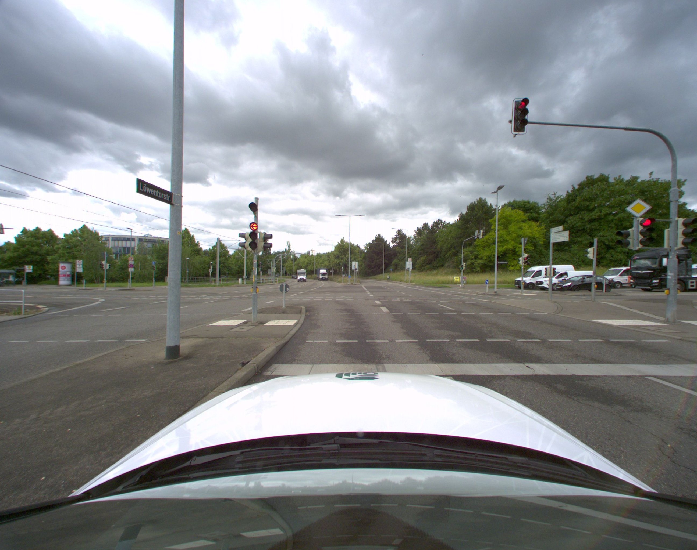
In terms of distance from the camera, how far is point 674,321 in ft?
25.6

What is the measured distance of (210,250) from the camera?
2726 inches

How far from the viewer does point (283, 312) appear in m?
10.4

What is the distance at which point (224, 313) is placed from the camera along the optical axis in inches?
414

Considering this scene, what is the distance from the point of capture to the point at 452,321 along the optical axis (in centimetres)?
828

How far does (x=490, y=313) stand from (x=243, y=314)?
379 inches

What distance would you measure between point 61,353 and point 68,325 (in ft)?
14.9

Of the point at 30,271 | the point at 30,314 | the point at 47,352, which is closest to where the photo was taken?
the point at 47,352

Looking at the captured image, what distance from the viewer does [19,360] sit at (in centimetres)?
477

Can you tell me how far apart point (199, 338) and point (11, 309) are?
47.3 feet

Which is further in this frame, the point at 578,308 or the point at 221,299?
the point at 221,299

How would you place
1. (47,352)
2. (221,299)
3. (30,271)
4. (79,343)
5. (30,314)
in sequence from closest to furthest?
(47,352), (79,343), (30,314), (221,299), (30,271)

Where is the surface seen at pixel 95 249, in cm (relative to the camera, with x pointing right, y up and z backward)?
(-4392, 396, -4432)

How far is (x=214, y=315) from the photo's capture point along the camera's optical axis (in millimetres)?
9980

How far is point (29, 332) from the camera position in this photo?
7311mm

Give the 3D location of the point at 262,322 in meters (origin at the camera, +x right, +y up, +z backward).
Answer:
(-2.87, -1.55, -8.26)

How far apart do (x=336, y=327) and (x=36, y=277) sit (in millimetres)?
79562

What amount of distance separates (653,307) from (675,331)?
614cm

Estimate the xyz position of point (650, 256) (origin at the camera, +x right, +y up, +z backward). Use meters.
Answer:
(25.01, 1.39, -21.97)

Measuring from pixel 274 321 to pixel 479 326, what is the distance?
247 inches

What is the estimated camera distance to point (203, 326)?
25.0 feet

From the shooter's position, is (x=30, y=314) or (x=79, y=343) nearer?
(x=79, y=343)

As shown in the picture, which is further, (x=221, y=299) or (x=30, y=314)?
(x=221, y=299)
